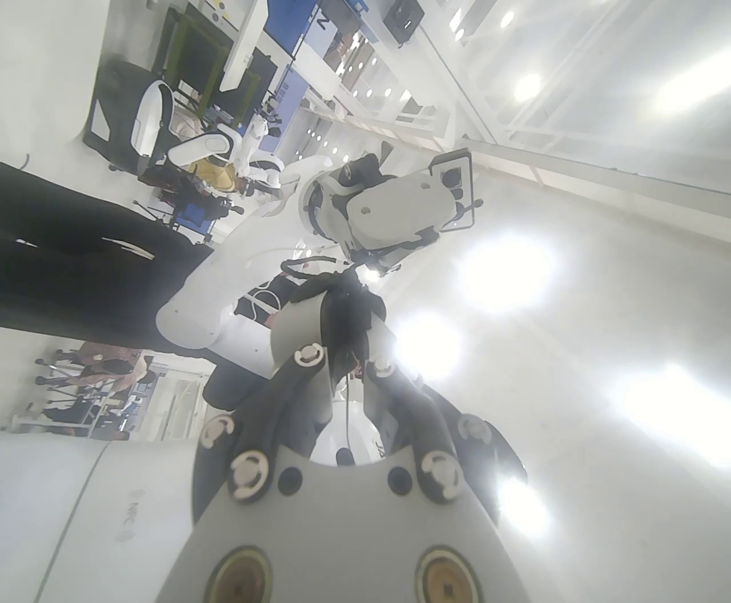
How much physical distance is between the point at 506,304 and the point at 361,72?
19.909ft

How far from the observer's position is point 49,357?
9.604 ft

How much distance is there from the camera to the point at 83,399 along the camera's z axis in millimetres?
3230

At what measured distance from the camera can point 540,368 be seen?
4.177m

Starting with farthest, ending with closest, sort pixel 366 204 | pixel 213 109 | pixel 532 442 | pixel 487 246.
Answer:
pixel 487 246
pixel 532 442
pixel 213 109
pixel 366 204

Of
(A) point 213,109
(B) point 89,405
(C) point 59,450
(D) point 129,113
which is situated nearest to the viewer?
(C) point 59,450

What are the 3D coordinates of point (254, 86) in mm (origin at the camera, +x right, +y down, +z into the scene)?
(-897, -1978, 2365)

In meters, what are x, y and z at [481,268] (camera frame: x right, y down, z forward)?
(2.705, -0.642, 5.285)

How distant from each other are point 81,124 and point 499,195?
257.20 inches

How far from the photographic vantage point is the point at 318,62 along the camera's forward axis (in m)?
5.043

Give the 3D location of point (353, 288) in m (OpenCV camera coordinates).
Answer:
(0.001, -0.005, 0.127)

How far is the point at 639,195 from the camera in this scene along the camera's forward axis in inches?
142.49

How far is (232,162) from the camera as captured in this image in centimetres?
212.7

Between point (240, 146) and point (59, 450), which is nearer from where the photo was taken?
point (59, 450)

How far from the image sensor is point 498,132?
5362mm

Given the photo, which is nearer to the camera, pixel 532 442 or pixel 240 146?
pixel 240 146

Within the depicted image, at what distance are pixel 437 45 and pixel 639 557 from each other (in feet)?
27.240

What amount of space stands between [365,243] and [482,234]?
617.8 centimetres

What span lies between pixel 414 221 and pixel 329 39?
22.431 ft

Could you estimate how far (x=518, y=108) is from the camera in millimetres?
4987

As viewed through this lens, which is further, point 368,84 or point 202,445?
point 368,84

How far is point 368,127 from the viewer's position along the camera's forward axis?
654.7 cm

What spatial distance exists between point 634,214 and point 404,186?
19.219 ft
